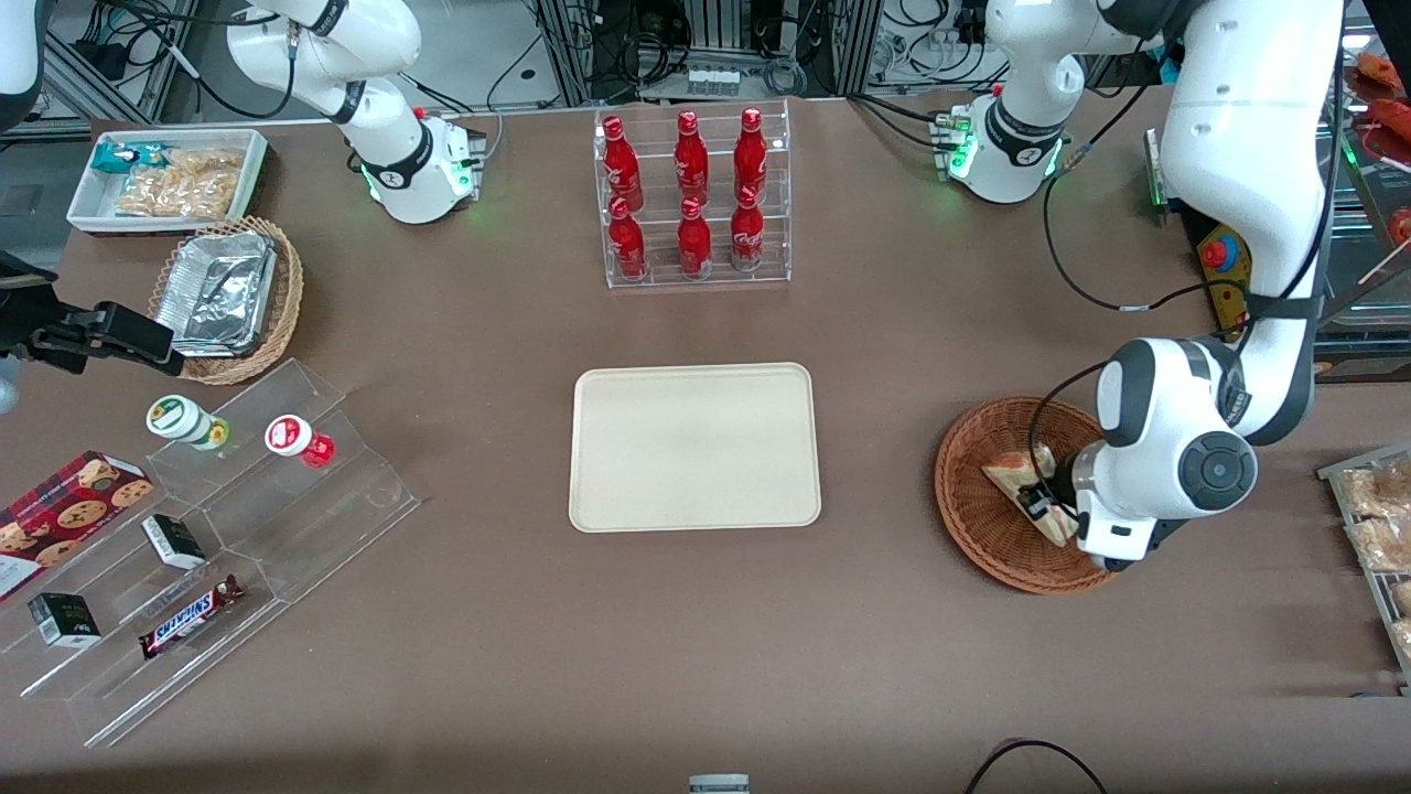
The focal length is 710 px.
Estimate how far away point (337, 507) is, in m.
1.11
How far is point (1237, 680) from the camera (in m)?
0.96
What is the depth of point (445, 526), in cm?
109.0
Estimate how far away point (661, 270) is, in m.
1.24
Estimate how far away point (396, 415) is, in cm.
116.6
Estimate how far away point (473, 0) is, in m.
2.49
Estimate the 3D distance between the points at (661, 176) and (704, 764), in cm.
96.7
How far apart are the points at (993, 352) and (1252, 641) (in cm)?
52.9
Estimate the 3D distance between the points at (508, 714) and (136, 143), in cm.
126.3
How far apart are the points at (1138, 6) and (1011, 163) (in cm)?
56.2
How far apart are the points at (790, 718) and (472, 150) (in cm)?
112.7
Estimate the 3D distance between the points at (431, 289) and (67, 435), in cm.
62.5
